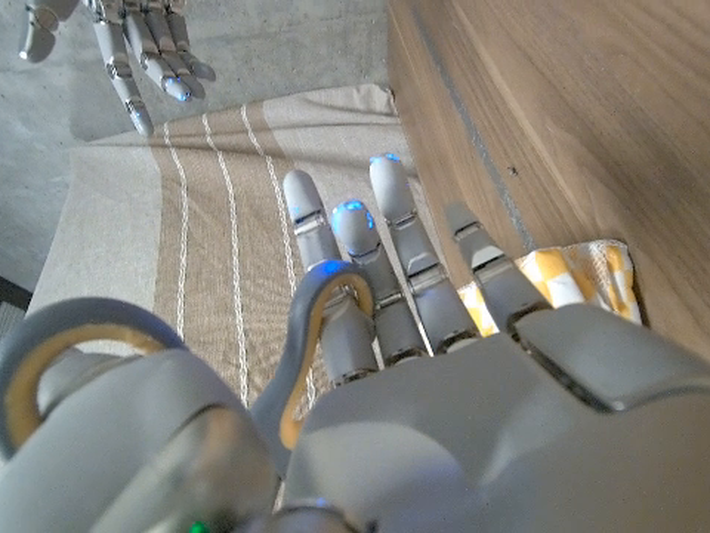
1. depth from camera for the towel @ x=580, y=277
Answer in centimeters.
I'd estimate 21.4 centimeters.
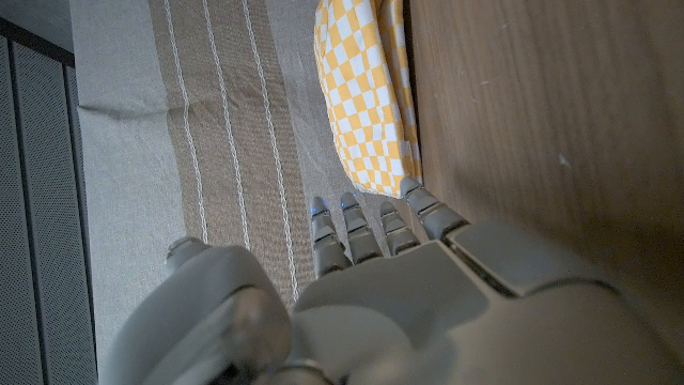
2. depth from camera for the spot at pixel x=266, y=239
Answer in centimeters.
I'd estimate 59.2 centimeters.
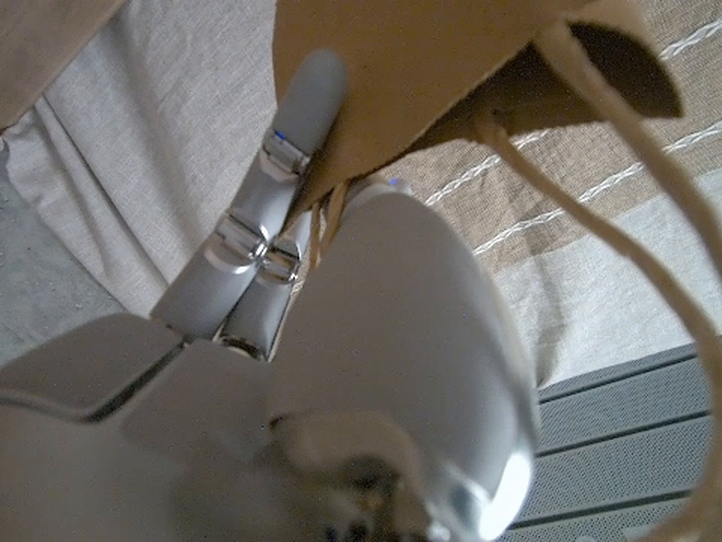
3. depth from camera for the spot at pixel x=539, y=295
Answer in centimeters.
I'd estimate 56.8 centimeters.
